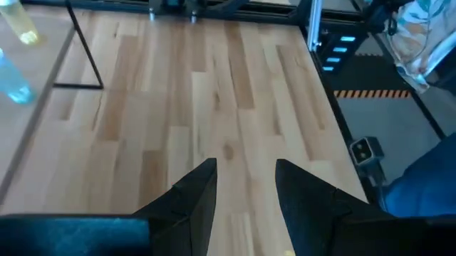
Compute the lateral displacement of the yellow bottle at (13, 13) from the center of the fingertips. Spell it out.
left by two hundred ninety-five millimetres
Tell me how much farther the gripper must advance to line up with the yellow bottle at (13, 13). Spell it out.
two hundred thirty-eight millimetres
